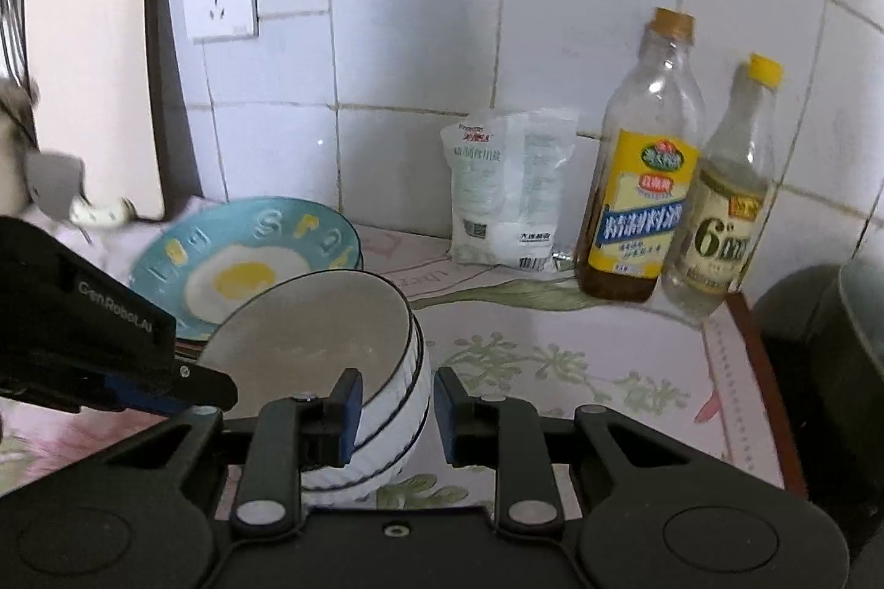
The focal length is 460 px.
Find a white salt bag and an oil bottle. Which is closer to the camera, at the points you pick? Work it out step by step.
White salt bag: at (505, 189), depth ≈ 38.5 cm
Oil bottle: at (644, 176), depth ≈ 32.0 cm
Comparison: 32.0 < 38.5
Closer to the camera: oil bottle
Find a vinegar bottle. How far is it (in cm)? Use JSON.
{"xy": [724, 207], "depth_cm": 31.2}
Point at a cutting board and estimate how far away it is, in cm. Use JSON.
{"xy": [96, 78], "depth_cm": 42.5}
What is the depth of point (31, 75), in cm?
44.7
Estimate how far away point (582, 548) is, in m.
0.047
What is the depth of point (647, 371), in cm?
32.6
